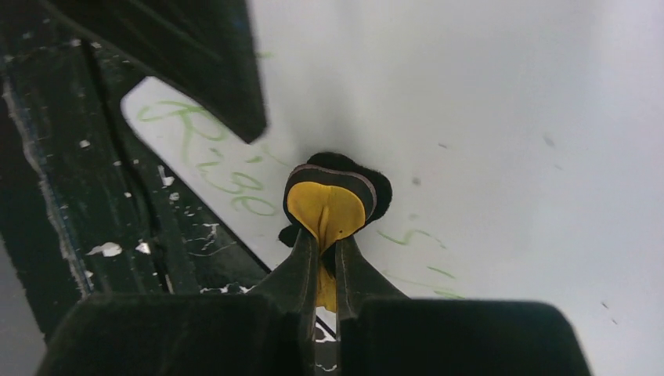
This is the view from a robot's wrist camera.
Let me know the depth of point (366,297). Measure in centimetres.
7.6 cm
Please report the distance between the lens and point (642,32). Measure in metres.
0.083 m
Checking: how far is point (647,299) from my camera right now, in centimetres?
14.0 cm
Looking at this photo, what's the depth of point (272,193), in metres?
0.169 m
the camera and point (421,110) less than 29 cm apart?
yes
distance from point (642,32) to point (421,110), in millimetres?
58 mm
